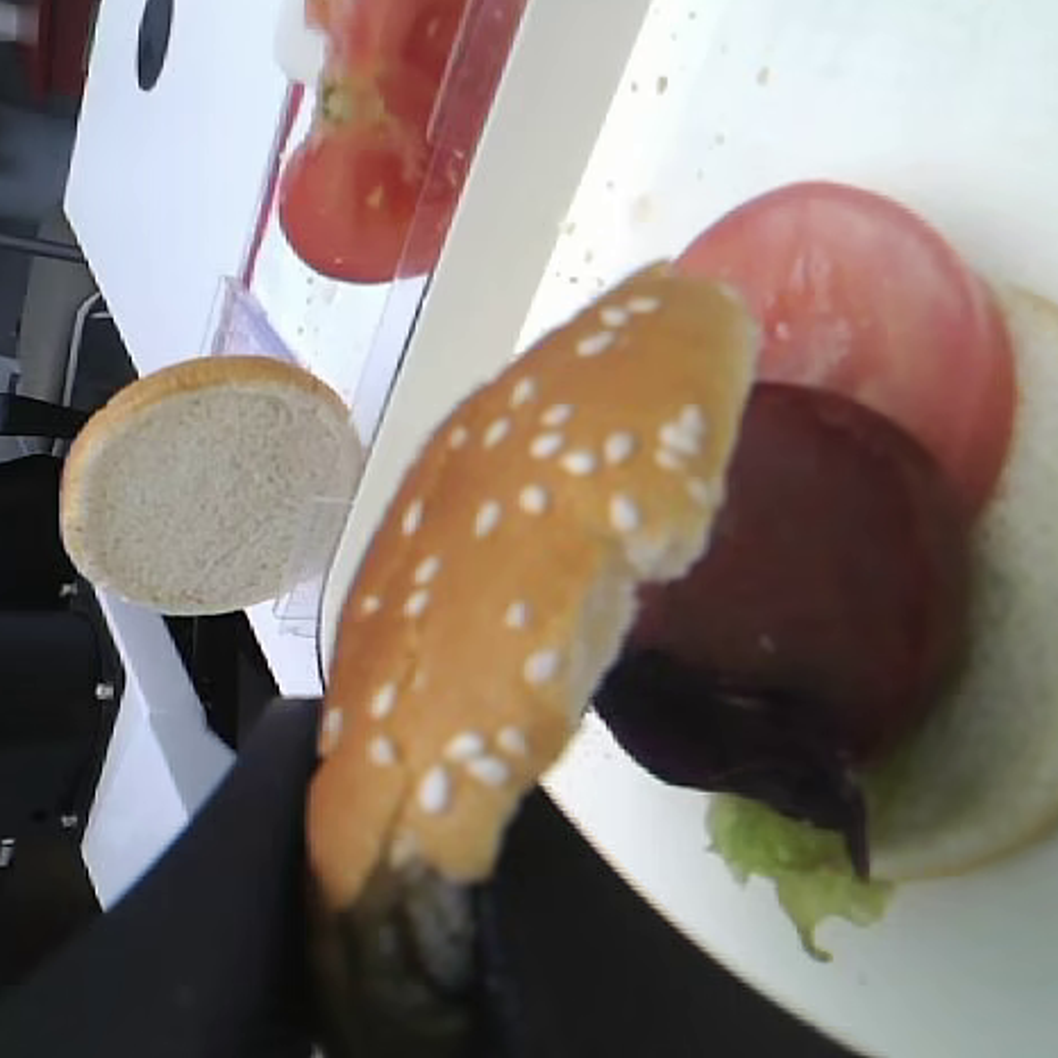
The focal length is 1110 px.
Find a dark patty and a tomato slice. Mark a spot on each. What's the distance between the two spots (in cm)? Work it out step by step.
Dark patty: pixel (820, 568), depth ≈ 14.8 cm
Tomato slice: pixel (854, 312), depth ≈ 15.5 cm
Difference across the image ≈ 3.6 cm
Depth difference = 15.5 - 14.8 = 0.7 cm
Straight-line distance = √(difference across the image² + depth difference²) = √(3.6² + 0.7²) = 3.7 cm
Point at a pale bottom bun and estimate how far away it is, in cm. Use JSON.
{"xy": [1045, 670], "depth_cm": 14.0}
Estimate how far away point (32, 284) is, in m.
2.050
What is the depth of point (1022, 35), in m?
0.163
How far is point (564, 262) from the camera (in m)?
0.255
